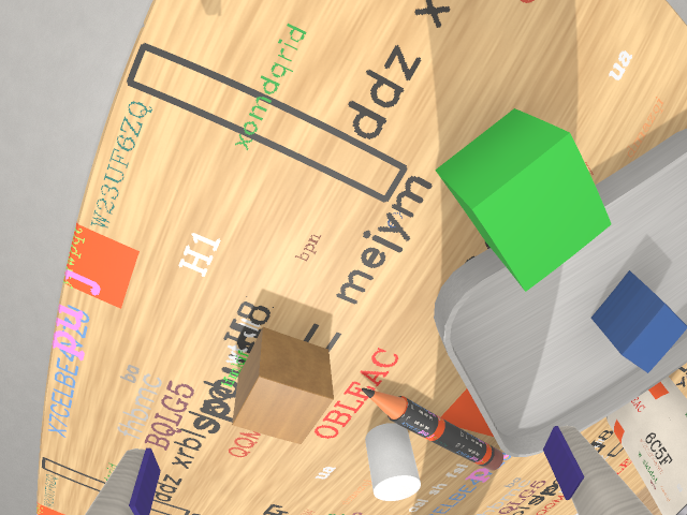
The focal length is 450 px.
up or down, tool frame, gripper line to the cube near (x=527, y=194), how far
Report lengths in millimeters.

up 30

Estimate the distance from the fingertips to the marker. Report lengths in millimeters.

208

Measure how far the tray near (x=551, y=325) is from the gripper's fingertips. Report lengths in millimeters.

216

